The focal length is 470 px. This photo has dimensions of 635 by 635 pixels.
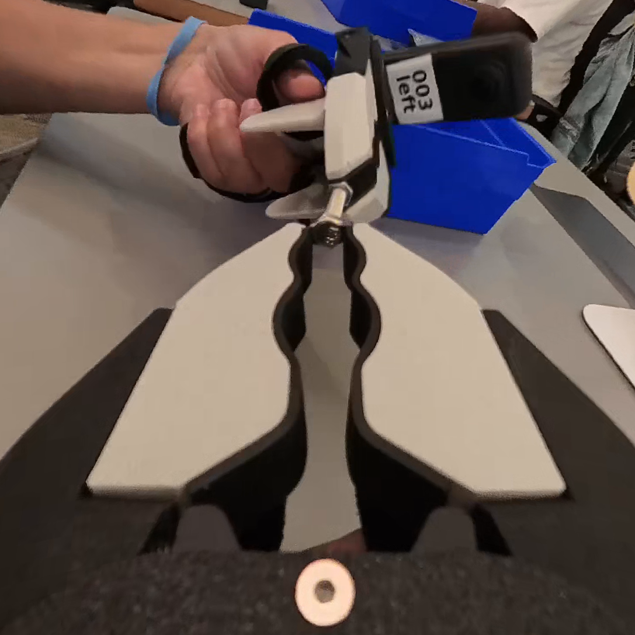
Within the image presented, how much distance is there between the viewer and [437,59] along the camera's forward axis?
0.838ft

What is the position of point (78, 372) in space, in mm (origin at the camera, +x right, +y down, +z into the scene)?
(-125, 27, 255)

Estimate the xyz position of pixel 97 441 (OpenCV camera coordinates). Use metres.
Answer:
(-0.032, 0.018, 0.072)

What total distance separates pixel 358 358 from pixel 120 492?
4.5cm

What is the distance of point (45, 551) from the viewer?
0.06 m

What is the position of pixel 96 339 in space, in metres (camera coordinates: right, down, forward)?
(-0.124, 0.010, 0.271)

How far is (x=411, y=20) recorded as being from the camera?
87.3 centimetres

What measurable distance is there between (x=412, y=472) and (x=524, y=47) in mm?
255

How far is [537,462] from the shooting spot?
0.07 meters

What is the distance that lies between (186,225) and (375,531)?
248mm

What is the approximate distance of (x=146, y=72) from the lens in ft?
0.98

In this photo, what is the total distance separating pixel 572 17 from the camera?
1079 millimetres

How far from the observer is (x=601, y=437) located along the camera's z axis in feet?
0.23

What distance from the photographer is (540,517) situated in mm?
62

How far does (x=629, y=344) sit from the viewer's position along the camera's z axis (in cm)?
43.5
